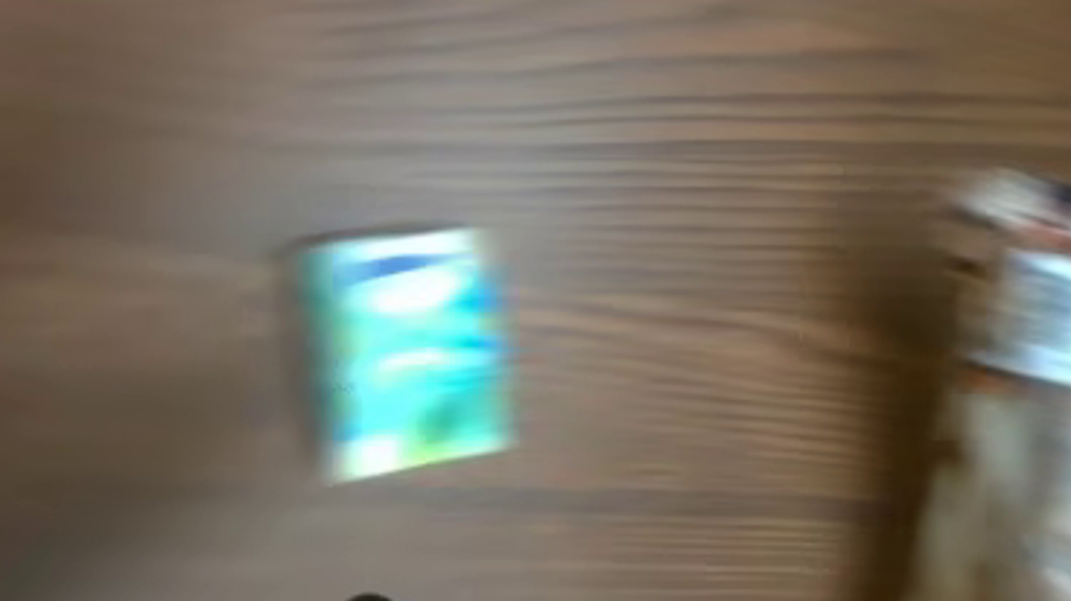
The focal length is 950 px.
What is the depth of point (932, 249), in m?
0.41
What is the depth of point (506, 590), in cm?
34.5
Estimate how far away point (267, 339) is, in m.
0.31
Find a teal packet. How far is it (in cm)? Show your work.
Position in the image: (401, 296)
Edges: (393, 235), (422, 463)
Apparent size = √((422 − 393)² + (463 − 235)²) = 230 px
Real size ≈ 7.3 cm
Distance from the camera = focal length × real size ÷ apparent size = 950 × 7.3 ÷ 230 = 30.2 cm
